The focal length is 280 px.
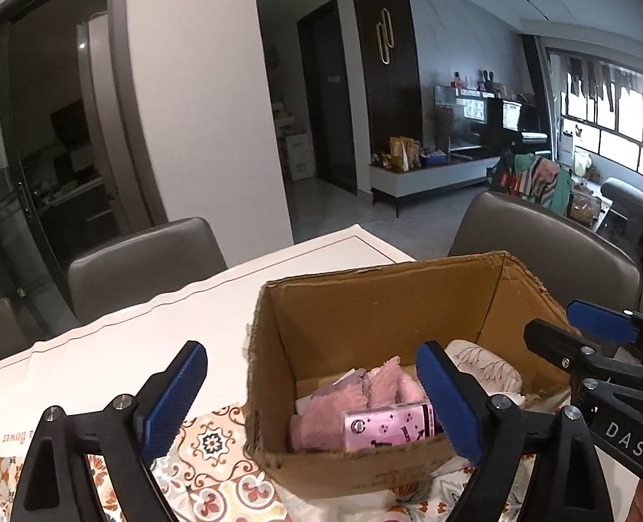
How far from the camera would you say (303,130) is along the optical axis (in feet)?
11.215

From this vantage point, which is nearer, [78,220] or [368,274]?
[368,274]

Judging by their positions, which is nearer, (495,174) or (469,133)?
(495,174)

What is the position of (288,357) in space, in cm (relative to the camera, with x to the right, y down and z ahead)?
(-3.4, 10.1, 28.5)

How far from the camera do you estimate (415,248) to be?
194.6 cm

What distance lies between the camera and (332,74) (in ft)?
8.059

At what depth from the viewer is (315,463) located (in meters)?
0.117

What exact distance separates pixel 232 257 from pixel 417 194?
1.694 meters

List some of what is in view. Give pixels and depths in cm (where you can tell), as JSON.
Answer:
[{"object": "patterned tablecloth", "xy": [218, 474], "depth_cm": 21.5}, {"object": "cardboard box", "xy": [361, 465], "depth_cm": 12.2}, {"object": "fluffy pink cloth", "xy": [343, 407]}]

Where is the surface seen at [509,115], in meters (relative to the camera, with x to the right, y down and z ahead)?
(2.499, -1.937, 2.782)

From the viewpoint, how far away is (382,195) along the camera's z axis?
2578mm

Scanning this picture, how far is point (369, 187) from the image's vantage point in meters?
2.634

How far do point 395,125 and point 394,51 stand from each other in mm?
742

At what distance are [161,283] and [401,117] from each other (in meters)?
2.548

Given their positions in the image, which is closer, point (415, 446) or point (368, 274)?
point (415, 446)

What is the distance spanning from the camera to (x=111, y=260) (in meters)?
0.473

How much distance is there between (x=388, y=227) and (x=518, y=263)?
2.072 metres

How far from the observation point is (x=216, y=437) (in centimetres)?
25.4
